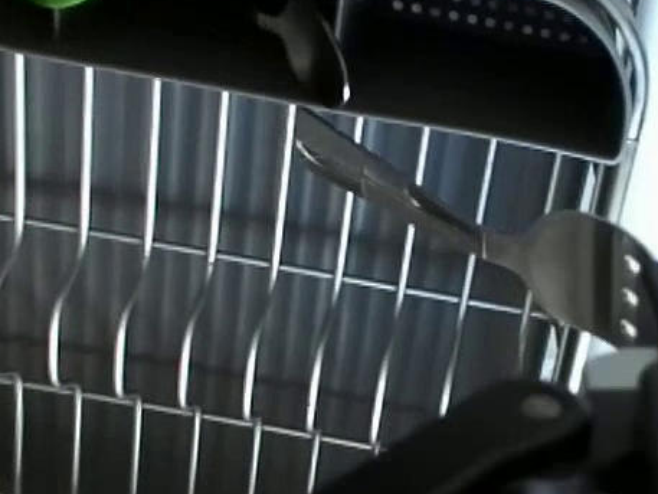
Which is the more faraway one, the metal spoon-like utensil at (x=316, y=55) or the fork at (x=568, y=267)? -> the metal spoon-like utensil
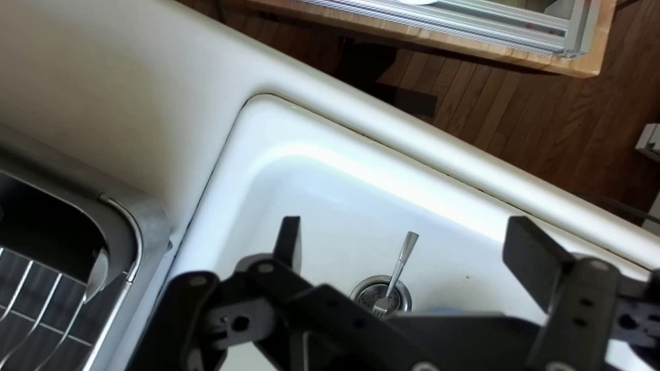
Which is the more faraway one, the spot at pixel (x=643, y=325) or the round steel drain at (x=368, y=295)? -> the round steel drain at (x=368, y=295)
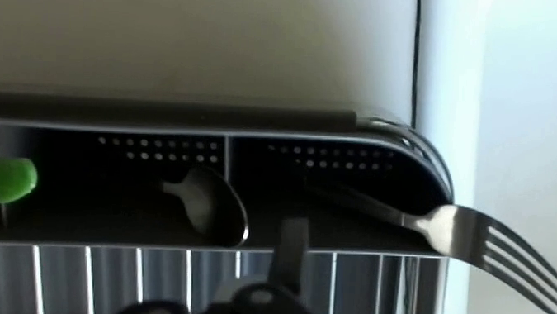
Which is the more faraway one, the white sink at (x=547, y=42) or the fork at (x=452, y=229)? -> the white sink
